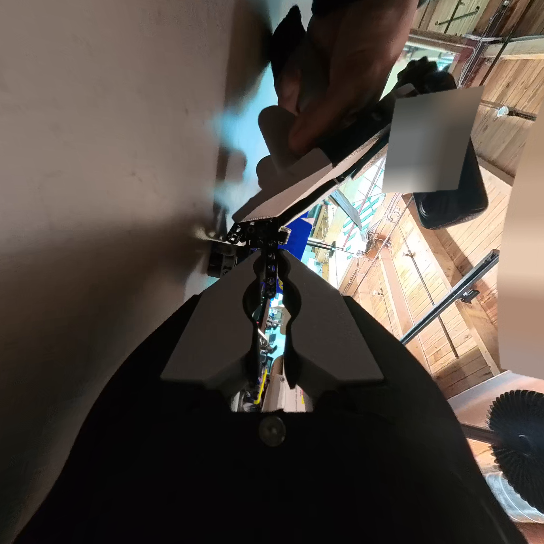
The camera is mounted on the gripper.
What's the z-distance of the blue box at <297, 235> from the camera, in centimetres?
57.0
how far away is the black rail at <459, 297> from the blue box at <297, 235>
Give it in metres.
3.312
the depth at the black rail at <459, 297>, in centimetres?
289.9
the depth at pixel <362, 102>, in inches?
5.5
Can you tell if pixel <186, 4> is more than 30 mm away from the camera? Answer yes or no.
Yes.
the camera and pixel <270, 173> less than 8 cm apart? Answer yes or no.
No.
